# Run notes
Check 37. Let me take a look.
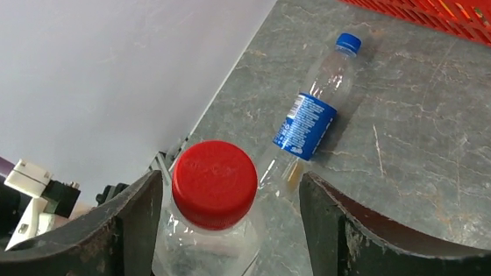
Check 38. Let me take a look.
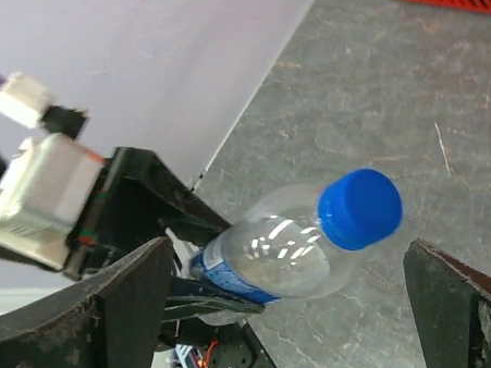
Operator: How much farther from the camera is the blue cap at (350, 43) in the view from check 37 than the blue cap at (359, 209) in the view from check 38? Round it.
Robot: 27 cm
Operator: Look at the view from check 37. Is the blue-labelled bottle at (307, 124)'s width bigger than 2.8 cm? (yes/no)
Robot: yes
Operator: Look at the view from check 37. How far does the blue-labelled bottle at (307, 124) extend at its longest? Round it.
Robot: 24 cm
